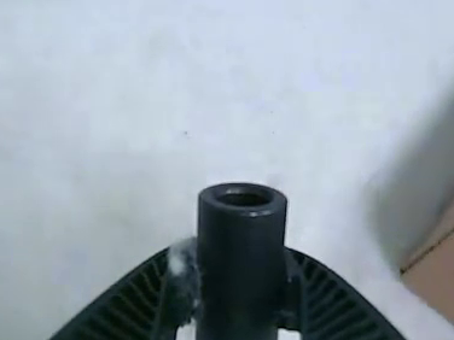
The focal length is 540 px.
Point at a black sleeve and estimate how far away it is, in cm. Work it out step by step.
Position in the image: (242, 265)
Edge pixels: (199, 275), (287, 275)
Apparent size = 287 - 199 = 88 px
Actual size ≈ 2.0 cm
Distance from the camera = focal length · actual size / apparent size = 540 · 2.0 / 88 = 12.3 cm
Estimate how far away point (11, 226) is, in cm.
18.4
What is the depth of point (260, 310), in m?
0.120
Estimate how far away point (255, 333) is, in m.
0.121
